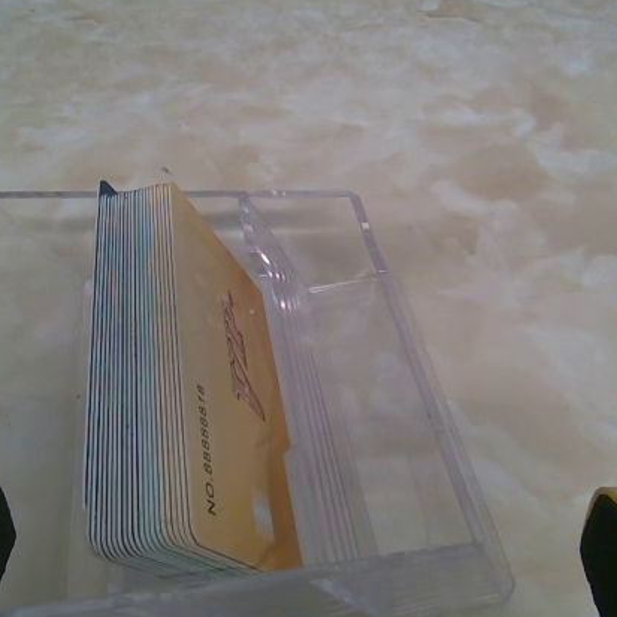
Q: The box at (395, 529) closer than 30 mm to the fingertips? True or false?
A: false
